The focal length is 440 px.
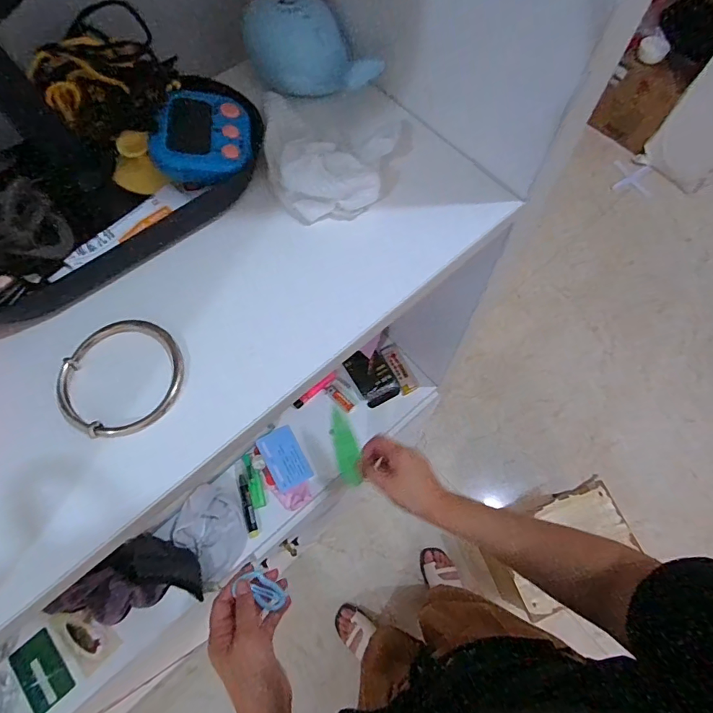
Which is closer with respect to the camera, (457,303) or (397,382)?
(397,382)

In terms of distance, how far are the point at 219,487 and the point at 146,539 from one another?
114mm

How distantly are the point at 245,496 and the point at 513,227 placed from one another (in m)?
1.468

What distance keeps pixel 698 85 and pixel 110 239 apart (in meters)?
2.111

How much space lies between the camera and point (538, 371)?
157.9 cm

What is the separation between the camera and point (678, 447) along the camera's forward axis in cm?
144.0

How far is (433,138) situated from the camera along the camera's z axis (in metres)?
0.307

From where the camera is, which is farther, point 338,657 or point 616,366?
point 616,366

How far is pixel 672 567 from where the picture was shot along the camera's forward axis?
372mm

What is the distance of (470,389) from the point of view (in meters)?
1.484

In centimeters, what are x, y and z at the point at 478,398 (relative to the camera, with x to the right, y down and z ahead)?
(41.1, 14.3, 147.9)

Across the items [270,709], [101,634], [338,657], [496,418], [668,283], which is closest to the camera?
[270,709]

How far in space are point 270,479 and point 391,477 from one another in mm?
193

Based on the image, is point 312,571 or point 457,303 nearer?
point 312,571

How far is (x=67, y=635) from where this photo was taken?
56.8cm

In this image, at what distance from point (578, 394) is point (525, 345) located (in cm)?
24.5

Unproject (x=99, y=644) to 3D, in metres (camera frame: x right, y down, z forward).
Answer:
(-0.332, 0.372, 0.566)

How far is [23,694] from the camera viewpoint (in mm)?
558

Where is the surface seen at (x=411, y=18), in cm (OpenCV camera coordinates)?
(3.5, -21.6, 28.0)

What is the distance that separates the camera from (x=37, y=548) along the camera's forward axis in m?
0.218

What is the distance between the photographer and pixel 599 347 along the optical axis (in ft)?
5.236

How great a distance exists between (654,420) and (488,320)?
0.640 m

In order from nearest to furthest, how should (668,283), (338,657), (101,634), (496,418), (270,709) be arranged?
(270,709)
(101,634)
(338,657)
(496,418)
(668,283)
